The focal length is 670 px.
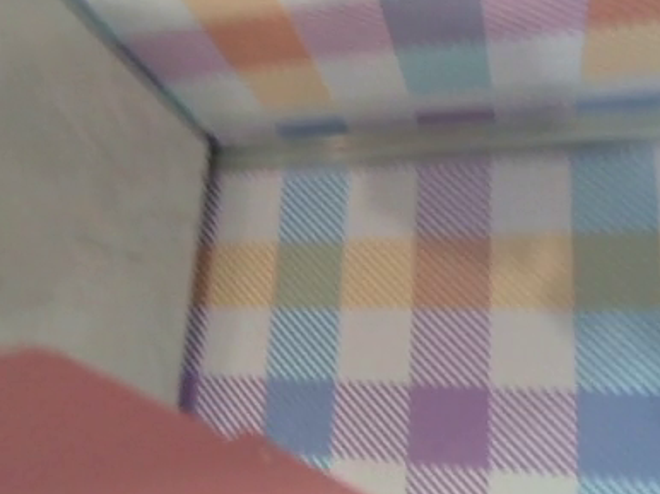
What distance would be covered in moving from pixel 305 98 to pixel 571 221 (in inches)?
13.15

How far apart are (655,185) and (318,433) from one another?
46.9cm

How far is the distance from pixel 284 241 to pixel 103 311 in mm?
302

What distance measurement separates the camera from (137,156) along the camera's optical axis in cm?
68.5

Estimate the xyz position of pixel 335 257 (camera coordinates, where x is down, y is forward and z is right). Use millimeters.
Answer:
(13, 844, 6)

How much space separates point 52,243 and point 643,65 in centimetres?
58.8

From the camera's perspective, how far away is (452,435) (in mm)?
744

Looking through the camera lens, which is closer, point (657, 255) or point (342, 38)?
point (342, 38)

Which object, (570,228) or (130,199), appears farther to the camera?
(570,228)

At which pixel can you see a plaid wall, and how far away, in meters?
[517, 346], 0.754 meters

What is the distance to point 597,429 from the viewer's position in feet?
2.32

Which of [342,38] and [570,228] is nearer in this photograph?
[342,38]

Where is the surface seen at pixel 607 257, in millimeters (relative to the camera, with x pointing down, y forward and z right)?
(12, 757, 304)

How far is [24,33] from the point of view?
52.9cm

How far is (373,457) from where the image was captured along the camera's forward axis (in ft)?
2.49

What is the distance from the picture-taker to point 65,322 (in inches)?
22.30

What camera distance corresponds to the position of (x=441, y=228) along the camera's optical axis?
0.82 meters

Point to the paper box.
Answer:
(175,465)

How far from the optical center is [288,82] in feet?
2.48
